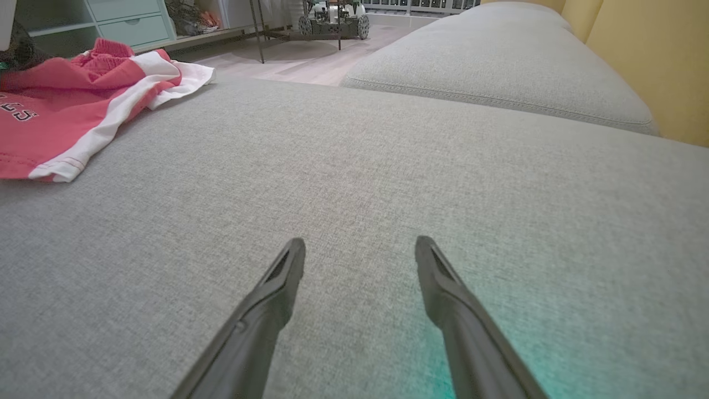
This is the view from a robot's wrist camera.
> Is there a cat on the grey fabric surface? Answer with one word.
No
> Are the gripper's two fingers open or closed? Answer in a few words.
Open
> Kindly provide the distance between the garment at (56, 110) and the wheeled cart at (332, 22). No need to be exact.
3.01 meters.
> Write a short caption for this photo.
Gripper over a grey sofa with clothing nearby
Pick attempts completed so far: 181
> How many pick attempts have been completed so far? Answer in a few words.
181 pick attempts
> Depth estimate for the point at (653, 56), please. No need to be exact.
0.51 meters.
